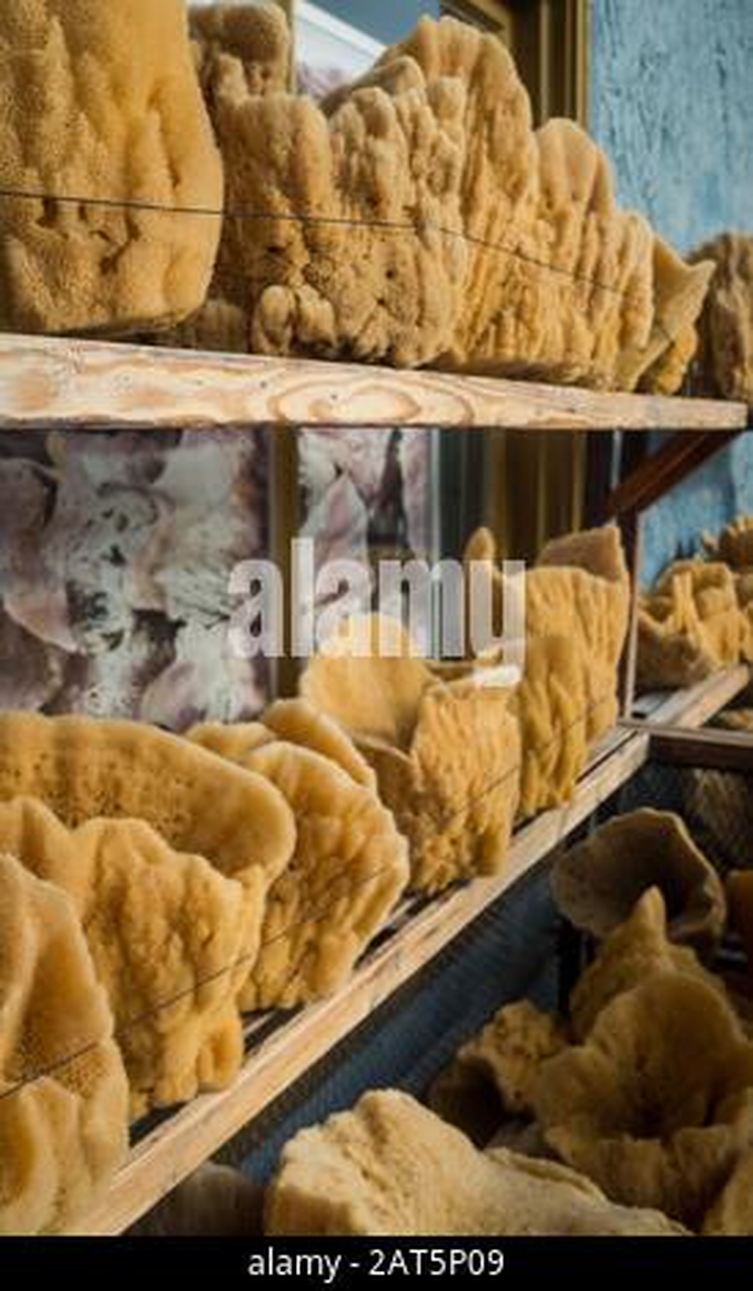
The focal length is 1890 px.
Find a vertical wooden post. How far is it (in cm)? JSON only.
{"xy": [633, 605], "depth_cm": 252.3}
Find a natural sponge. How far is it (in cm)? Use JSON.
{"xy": [432, 1185], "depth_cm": 164.4}
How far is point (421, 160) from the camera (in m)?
1.56
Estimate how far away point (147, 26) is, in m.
1.29
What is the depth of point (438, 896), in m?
1.76
